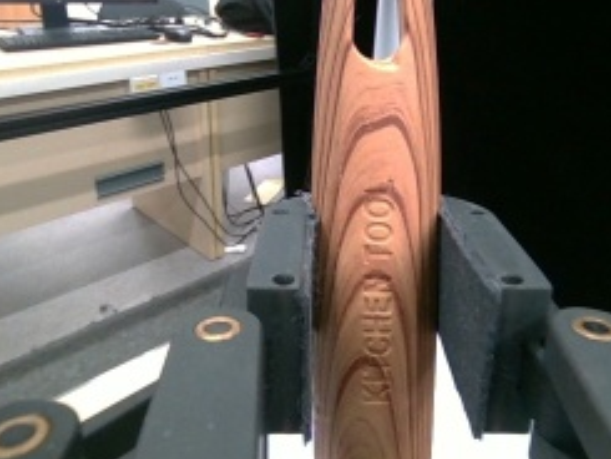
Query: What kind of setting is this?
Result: It looks like an office or lab with a desk in the background.
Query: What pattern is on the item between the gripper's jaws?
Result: brown wood grain
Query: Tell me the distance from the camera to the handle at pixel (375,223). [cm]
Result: 9.5 cm.
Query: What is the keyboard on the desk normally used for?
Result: typing on a computer
